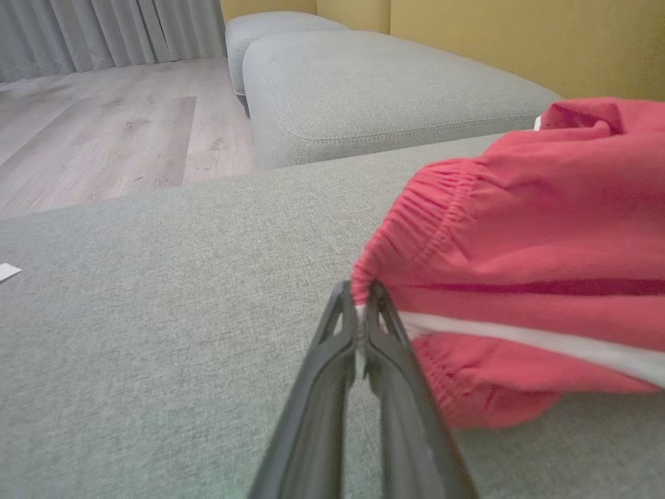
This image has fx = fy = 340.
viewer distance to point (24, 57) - 2756 mm.
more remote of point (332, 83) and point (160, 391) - Point (332, 83).
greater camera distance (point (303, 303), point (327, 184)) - Point (327, 184).
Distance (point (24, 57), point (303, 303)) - 3847 mm.
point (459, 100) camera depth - 562 mm.
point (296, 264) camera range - 196 mm.
